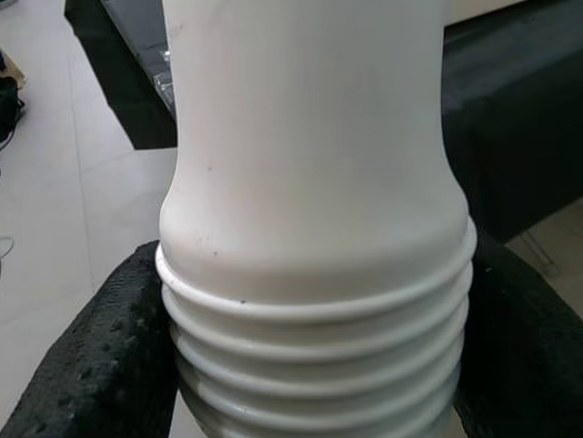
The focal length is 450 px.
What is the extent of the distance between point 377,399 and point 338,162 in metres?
0.033

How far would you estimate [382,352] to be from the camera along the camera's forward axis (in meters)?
0.061

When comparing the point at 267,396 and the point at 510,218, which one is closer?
the point at 267,396

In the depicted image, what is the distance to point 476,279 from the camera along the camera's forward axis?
75 millimetres

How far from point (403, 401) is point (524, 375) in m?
0.017

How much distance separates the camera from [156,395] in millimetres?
66

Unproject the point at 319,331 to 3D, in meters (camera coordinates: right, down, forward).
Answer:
(0.004, 0.015, 0.060)

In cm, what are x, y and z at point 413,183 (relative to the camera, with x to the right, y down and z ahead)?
(1.7, -0.5, 6.3)

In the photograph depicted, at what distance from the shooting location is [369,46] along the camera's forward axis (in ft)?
0.187

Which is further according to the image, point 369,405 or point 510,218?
point 510,218

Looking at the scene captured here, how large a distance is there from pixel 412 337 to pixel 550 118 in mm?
285

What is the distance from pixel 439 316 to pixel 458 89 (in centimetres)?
25.9

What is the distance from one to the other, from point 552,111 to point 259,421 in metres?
0.299

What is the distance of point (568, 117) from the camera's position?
0.974 ft

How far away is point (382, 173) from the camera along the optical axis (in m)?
0.061

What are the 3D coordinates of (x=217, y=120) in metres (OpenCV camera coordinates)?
(-0.010, -0.013, 0.061)

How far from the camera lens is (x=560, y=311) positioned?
65 millimetres

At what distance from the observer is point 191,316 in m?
0.066

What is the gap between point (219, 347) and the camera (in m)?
0.063
